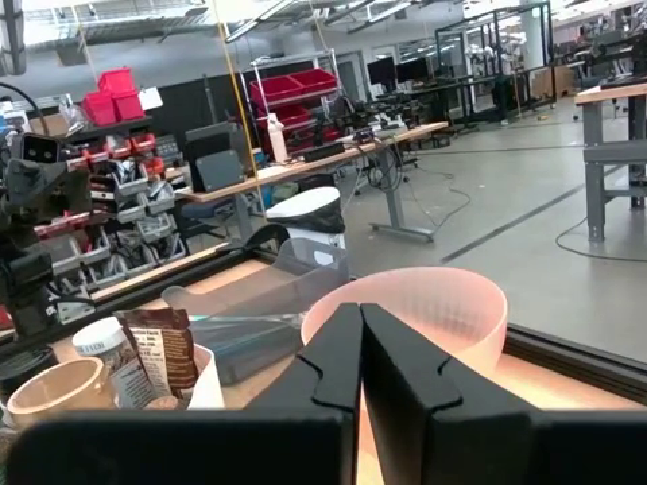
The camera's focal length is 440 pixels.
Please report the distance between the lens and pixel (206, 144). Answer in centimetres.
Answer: 238.5 cm
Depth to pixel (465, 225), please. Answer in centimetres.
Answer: 326.0 cm
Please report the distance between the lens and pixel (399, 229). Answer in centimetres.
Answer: 336.5 cm
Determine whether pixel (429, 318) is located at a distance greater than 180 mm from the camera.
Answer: yes
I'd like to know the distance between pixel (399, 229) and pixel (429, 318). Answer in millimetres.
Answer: 2973 mm
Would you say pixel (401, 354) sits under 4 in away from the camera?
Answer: yes
